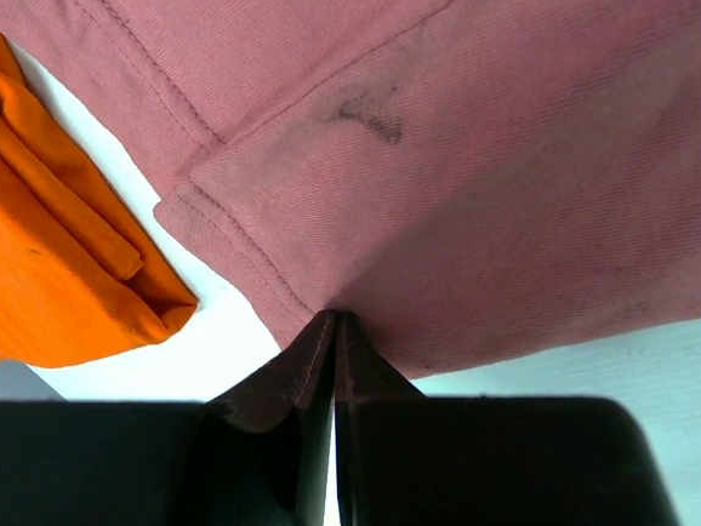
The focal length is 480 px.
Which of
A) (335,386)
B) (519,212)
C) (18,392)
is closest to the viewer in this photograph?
(335,386)

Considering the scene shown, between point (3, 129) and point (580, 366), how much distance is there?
0.180 m

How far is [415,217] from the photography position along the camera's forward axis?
12.1 cm

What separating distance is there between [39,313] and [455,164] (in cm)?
16.8

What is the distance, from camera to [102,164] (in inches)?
6.26

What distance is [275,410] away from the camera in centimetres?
7.4

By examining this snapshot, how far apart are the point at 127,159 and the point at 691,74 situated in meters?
0.149

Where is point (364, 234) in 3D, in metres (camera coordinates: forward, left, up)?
(0.129, -0.004, 0.008)

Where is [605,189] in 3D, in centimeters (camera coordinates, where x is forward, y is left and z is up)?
(10.0, -5.5, 1.6)

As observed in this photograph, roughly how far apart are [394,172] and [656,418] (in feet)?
0.317

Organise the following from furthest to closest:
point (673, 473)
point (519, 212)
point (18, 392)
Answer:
point (18, 392) > point (673, 473) > point (519, 212)

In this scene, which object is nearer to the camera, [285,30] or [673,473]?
[285,30]

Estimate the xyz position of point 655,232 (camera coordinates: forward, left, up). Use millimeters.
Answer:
(99, -65, 7)

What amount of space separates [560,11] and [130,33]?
10.0cm

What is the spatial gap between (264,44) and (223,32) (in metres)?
0.011

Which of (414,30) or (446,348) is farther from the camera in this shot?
(446,348)

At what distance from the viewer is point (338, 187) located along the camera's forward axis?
0.404 ft

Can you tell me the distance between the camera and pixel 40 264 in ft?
0.505

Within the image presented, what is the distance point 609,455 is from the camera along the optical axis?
32 mm

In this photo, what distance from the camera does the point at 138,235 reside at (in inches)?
6.63

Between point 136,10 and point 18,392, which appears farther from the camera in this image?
point 18,392

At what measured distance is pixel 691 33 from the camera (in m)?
0.078

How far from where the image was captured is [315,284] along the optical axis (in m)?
0.146
